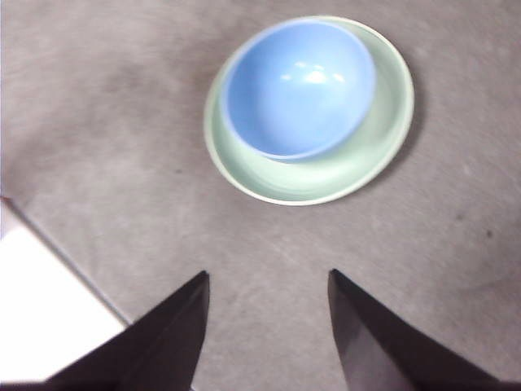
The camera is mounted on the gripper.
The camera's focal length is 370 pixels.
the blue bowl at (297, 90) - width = 0.133 meters
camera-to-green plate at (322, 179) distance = 0.347 meters
